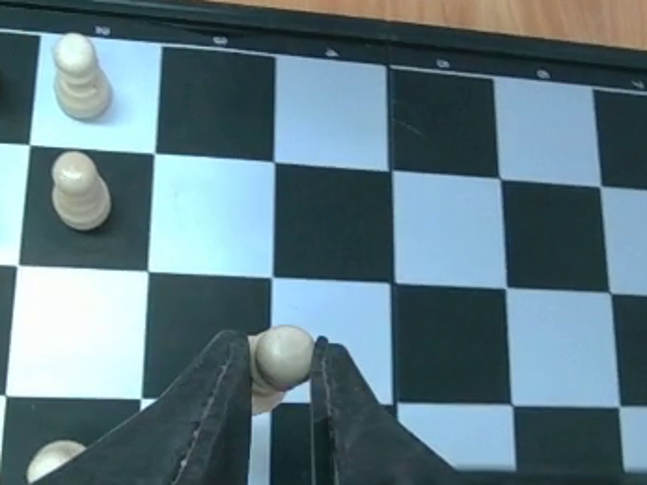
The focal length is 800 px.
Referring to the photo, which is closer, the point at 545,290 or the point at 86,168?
the point at 86,168

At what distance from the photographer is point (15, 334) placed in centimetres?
21.4

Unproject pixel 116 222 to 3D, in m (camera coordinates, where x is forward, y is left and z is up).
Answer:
(0.228, 0.059, 0.005)

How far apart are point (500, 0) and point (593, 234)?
0.322 feet

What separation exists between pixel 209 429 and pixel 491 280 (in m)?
0.162

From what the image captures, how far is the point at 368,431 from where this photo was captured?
0.097m

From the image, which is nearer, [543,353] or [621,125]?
[543,353]

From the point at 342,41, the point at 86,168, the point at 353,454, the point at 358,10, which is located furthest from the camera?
the point at 358,10

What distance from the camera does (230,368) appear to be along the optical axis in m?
0.126

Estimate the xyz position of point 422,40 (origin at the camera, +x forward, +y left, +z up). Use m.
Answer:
(0.263, -0.032, 0.066)

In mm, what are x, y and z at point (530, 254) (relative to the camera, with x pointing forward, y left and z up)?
(252, -65, -4)

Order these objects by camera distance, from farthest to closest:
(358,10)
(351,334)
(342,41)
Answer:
(358,10)
(342,41)
(351,334)

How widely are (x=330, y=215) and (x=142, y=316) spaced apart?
0.206ft

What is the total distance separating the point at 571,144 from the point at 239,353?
16.9cm

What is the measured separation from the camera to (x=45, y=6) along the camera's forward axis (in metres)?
0.239

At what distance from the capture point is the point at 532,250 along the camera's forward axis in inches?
9.94

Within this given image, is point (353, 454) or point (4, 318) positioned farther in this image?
point (4, 318)

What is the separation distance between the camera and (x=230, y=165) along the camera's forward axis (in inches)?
9.42

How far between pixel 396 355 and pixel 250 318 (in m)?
0.044

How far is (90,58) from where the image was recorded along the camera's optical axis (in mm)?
212

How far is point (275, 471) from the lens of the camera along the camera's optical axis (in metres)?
0.219

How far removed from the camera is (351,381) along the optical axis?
0.390 ft

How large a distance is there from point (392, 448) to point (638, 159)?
0.209m
